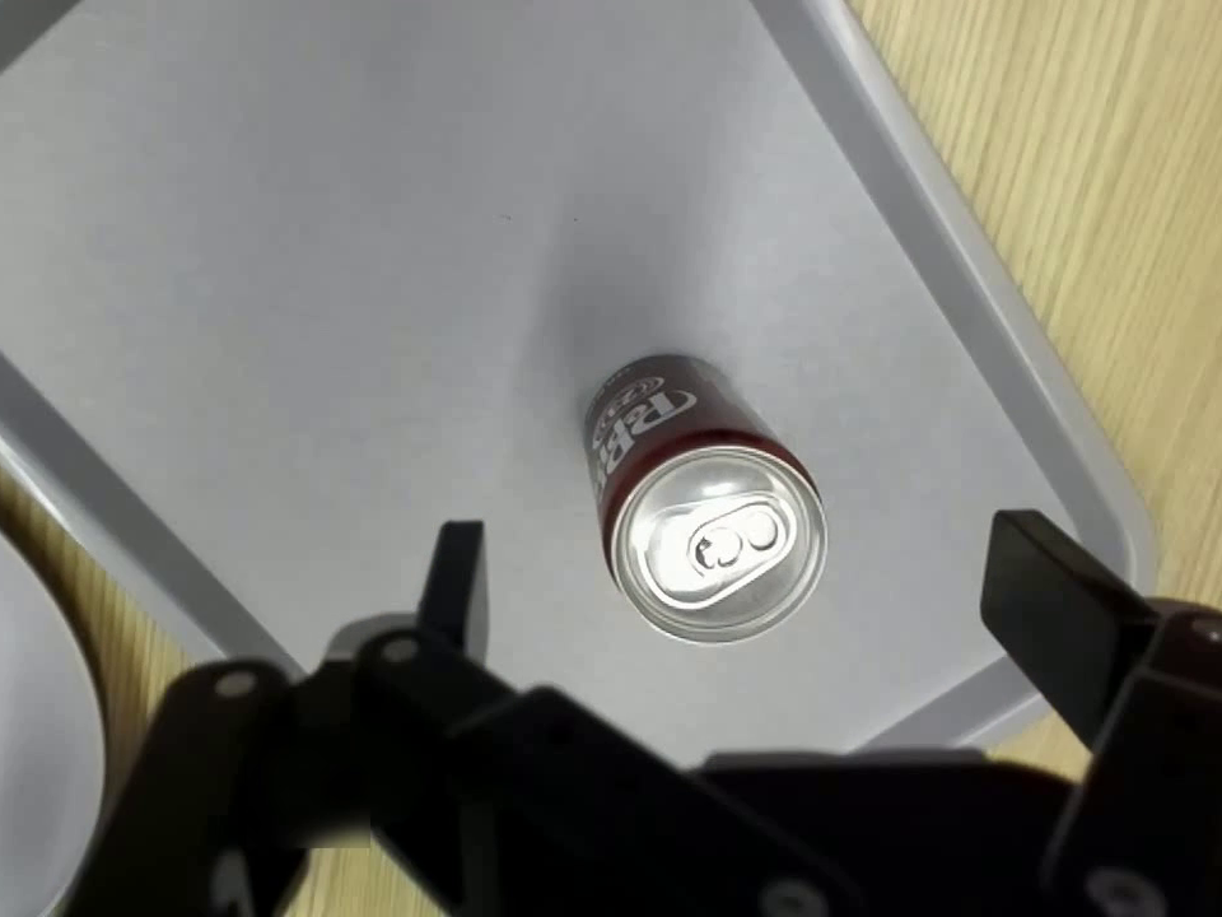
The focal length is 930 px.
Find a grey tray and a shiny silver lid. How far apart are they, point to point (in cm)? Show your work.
Grey tray: at (262, 243), depth ≈ 30.9 cm
Shiny silver lid: at (721, 520), depth ≈ 22.9 cm
Offset across the image ≈ 16.3 cm
Depth offset = 30.9 − 22.9 = 8.0 cm
Straight-line distance = √(offset across the image² + depth offset²) = √(16.3² + 8.0²) = 18.2 cm
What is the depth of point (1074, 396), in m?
0.317
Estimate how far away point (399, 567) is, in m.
0.344
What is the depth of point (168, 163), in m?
0.301
